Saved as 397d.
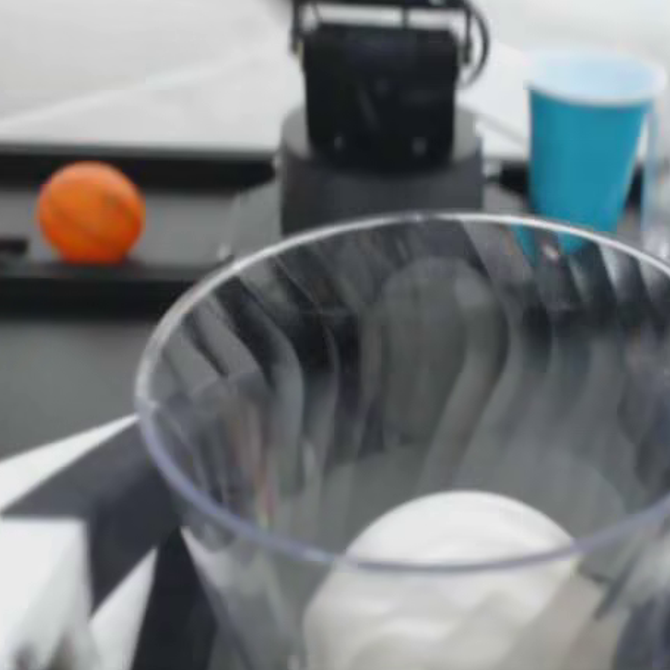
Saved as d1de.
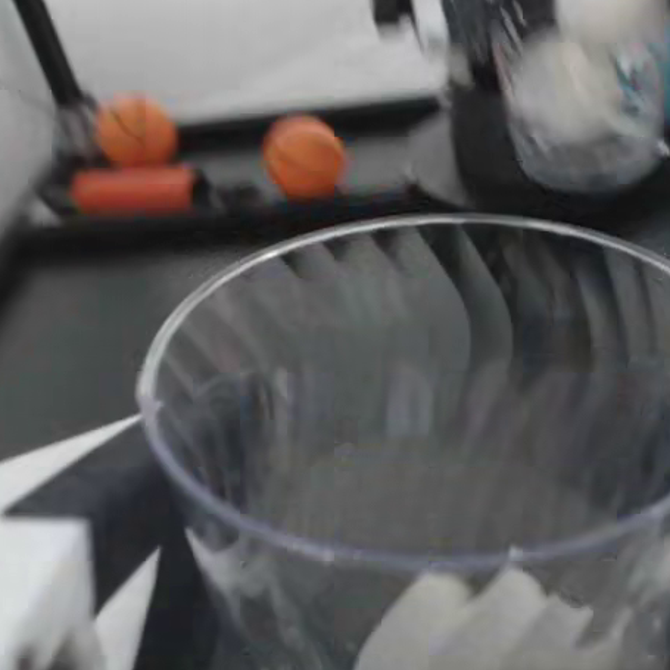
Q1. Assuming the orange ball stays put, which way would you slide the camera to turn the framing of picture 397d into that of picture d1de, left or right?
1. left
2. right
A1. 1

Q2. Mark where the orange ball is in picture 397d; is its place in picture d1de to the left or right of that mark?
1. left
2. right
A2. 2

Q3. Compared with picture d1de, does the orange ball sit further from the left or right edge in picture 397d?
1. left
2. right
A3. 2

